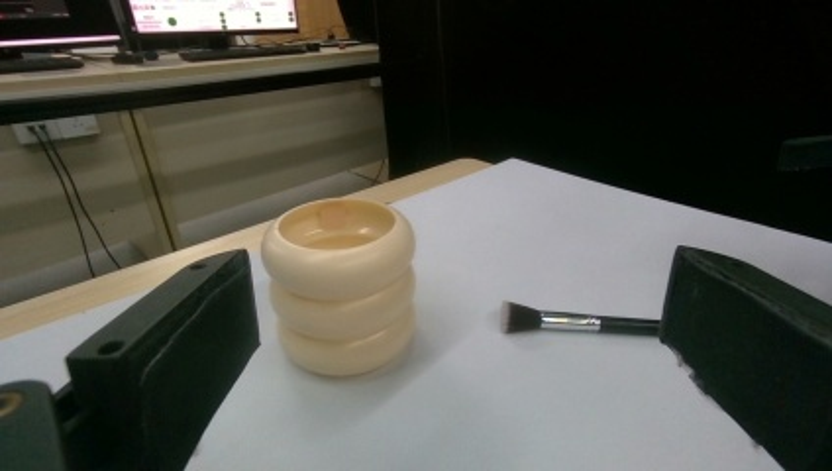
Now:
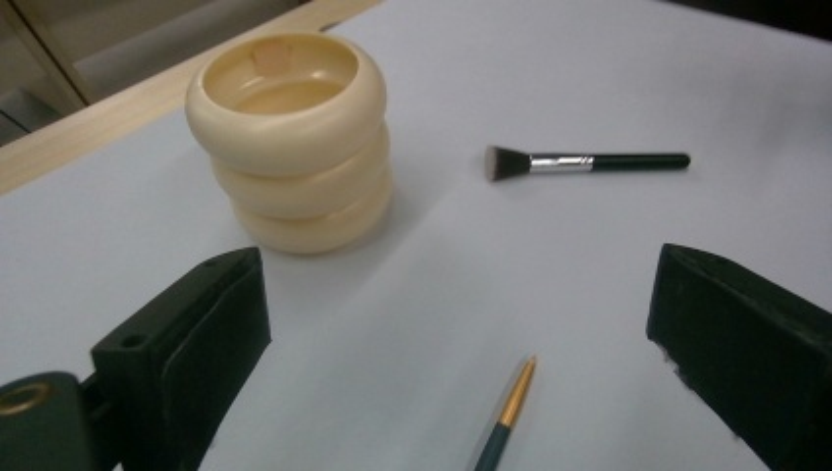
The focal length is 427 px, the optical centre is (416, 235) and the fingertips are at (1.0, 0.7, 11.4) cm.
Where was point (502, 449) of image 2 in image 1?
out of view
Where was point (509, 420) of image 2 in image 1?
out of view
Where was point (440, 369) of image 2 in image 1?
out of view
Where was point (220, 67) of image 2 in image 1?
[293, 218]
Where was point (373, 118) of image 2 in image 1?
[401, 262]
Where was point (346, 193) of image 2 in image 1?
[372, 321]
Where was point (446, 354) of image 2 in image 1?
out of view
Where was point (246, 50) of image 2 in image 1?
[315, 208]
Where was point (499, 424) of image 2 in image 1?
out of view
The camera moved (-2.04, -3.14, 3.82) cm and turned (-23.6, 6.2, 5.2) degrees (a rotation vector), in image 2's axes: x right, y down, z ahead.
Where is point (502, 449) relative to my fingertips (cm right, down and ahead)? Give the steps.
Match in image 1: out of view, so can't triangulate
Depth by eye ≈ 19.1 cm
Right of the camera = (x − centre x) × depth / focal length = (502 − 416) × 19.1 / 427 = 3.8 cm
Down from the camera = (y − centre y) × depth / focal length = (449 − 235) × 19.1 / 427 = 9.6 cm
Offset = (right, down, depth) − fingertips = (3.8, 9.6, 19.1) − (1.0, 0.7, 11.4) = (2.8, 8.9, 7.7) cm
Would closing now pinch that exact spot? no
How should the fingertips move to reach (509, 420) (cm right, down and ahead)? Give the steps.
Match in image 1: out of view, so can't triangulate
Depth by eye ≈ 19.7 cm
Right of the camera = (x − centre x) × depth / focal length = (509 − 416) × 19.7 / 427 = 4.3 cm
Down from the camera = (y − centre y) × depth / focal length = (420 − 235) × 19.7 / 427 = 8.5 cm
Offset = (right, down, depth) − fingertips = (4.3, 8.5, 19.7) − (1.0, 0.7, 11.4) = (3.3, 7.8, 8.3) cm
Would closing now pinch that exact spot? no
